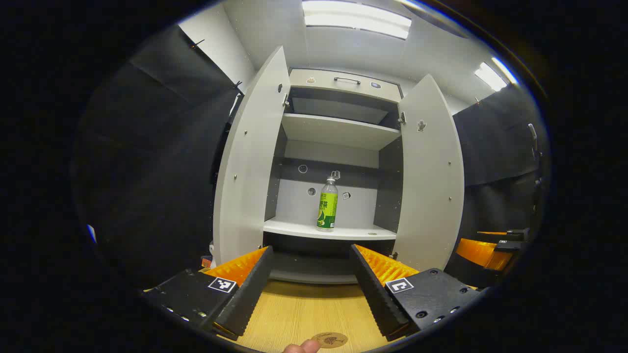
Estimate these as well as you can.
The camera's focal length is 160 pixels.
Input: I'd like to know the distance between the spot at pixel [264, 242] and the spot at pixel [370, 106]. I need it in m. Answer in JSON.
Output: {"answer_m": 0.735}
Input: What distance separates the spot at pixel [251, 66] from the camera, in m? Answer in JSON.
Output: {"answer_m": 1.507}
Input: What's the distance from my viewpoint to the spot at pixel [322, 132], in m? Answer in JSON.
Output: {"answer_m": 0.624}
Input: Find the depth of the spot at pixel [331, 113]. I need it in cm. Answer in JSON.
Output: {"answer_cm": 70.8}
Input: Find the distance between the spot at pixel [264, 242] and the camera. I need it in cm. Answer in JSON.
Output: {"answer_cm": 44.4}
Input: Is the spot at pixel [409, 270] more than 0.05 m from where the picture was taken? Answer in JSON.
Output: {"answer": true}
